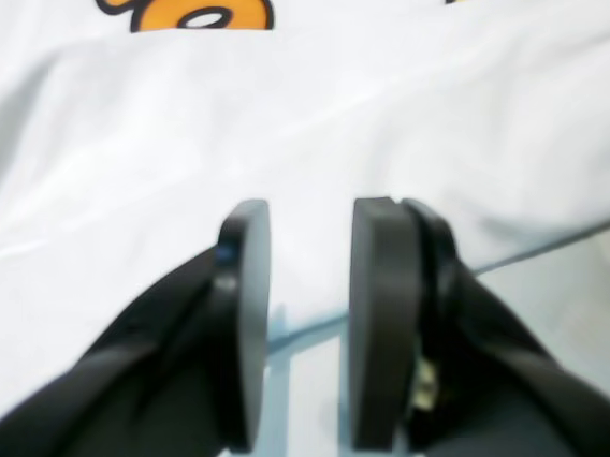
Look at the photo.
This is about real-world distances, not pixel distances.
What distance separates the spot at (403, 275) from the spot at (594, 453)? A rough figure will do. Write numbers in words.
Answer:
three centimetres
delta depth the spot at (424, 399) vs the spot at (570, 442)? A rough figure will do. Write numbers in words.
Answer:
three centimetres
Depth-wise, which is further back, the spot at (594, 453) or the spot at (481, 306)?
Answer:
the spot at (481, 306)
